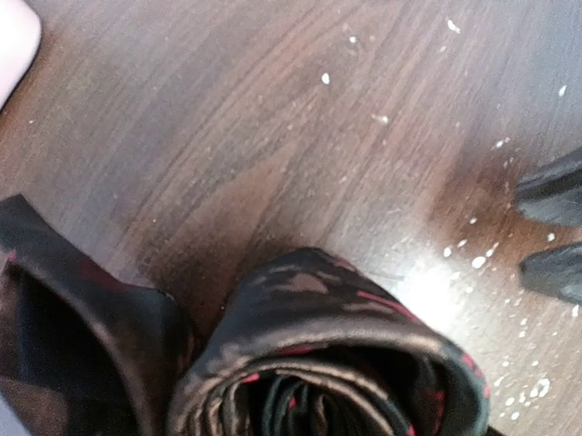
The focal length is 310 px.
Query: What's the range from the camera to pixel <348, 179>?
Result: About 4.1 in
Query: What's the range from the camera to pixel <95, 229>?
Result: About 4.0 in
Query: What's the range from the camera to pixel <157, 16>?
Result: About 3.9 in
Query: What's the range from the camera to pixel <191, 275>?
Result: About 4.1 in
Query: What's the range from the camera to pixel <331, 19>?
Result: About 4.0 in
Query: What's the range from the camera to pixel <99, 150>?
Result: About 4.0 in
